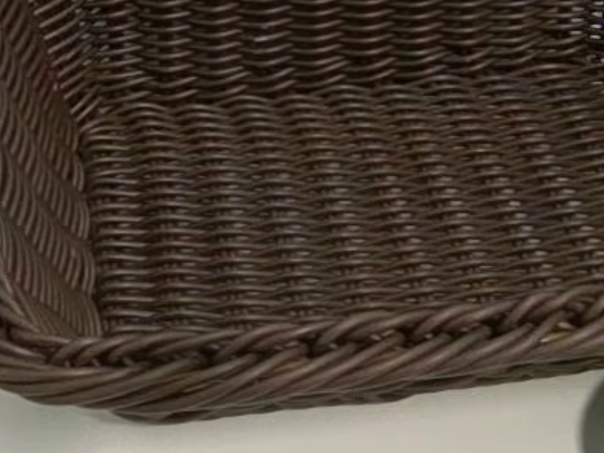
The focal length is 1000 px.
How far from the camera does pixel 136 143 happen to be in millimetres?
376

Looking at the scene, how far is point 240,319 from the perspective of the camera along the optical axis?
33.6 cm

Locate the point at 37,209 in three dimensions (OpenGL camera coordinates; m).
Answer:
(-0.081, 0.005, -0.298)

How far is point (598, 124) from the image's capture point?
40.4cm

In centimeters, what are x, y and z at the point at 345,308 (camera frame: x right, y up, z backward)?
(1.4, -2.7, -34.4)

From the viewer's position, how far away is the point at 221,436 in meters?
0.33

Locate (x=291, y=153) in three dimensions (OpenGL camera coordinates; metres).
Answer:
(-0.005, 0.028, -0.381)

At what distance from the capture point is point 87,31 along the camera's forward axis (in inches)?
14.20

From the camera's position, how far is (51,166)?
0.33 m

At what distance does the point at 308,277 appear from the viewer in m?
0.35

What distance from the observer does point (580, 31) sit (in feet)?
1.37

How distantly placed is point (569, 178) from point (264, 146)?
4.58 inches

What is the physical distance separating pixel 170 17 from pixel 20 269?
13.9cm

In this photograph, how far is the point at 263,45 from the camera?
0.39 meters
